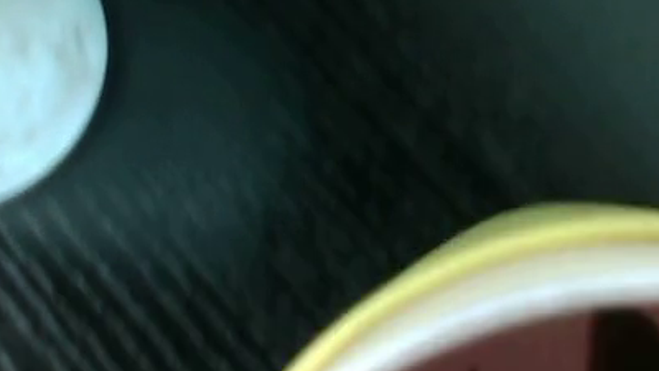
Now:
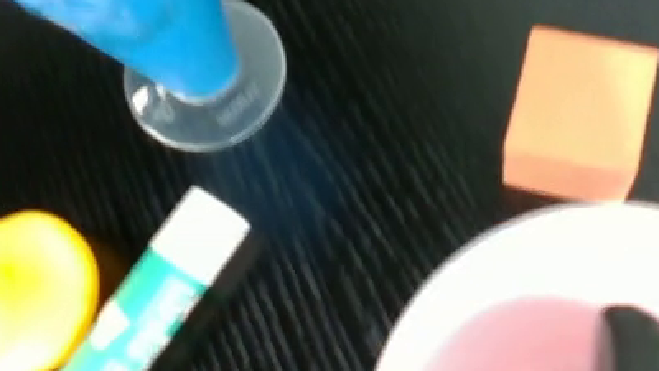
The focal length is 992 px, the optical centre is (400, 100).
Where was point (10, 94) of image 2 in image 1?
out of view
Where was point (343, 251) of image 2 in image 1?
out of view
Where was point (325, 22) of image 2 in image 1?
out of view
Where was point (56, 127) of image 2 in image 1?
out of view
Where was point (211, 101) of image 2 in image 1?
out of view
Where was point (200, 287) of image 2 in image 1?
out of view
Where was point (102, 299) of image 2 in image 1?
out of view
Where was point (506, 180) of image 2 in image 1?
out of view
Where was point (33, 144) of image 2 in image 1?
out of view
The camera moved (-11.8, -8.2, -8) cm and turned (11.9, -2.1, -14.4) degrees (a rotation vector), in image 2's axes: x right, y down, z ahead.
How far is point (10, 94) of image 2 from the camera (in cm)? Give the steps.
Match in image 1: out of view, so can't triangulate
Depth ≈ 31.9 cm
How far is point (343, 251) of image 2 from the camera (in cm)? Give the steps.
Match in image 1: out of view, so can't triangulate
Depth ≈ 29.4 cm
